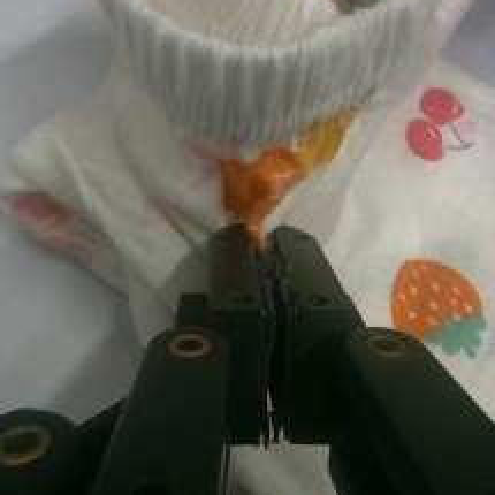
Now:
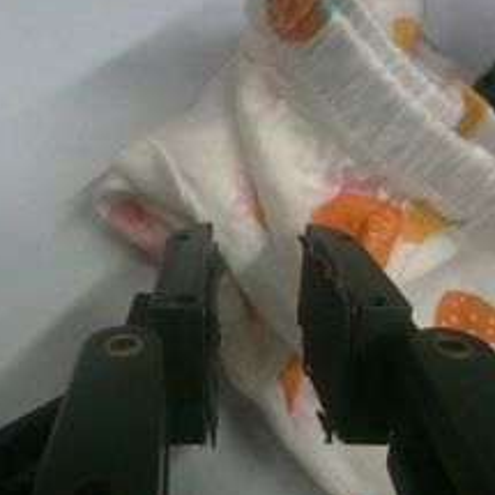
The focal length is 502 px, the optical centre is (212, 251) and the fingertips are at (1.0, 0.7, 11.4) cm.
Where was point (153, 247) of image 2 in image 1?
[62, 242]
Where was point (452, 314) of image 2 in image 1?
[412, 285]
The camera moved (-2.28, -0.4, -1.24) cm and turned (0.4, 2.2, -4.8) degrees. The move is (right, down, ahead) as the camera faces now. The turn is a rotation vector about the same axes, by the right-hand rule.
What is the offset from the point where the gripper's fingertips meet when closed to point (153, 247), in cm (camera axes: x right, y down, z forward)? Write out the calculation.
In image 1: (62, 242)
Lens distortion: small
Without the rotation = (62, 242) rotated by (-0.4, -2.2, 4.8) degrees = (42, 232)
Shift in x = 42 - 153 = -111 px
Pixels from centre = 42 - 212 = -170 px
Depth = (focal length * move right - pixels from centre * move ahead) / shift = (502 * (-2.28) - (-170) * (-1.24)) / (-111) = (-1144.56 - 210.8) / (-111) = -1355.36 / (-111) = 12.2 cm
Right of the camera = (x - centre x) * depth / focal length = (153 - 212) * 12.2 / 502 = -1.4 cm
Down from the camera = (y - centre y) * depth / focal length = (247 - 251) * 12.2 / 502 = -0.1 cm
From the fingertips = (right, down, depth) - fingertips = (-1.4, -0.1, 12.2) - (1.0, 0.7, 11.4) = (-2.4, -0.8, 0.8) cm
Would the fingertips close on that exact spot? maybe
